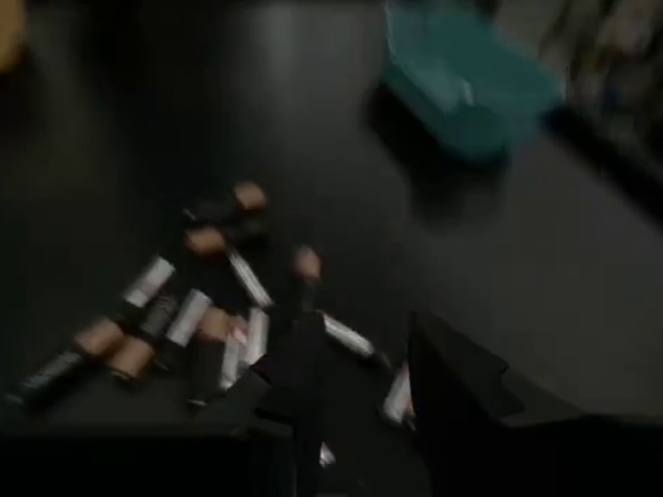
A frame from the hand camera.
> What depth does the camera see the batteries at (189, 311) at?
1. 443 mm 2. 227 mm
2
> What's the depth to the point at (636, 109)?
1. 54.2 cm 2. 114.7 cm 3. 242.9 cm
3
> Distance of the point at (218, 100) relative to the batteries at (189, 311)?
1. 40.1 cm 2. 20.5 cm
2
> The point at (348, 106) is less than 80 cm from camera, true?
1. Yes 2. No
1
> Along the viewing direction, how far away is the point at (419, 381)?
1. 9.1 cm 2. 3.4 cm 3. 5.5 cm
1
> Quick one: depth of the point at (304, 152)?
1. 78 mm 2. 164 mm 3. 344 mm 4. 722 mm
3
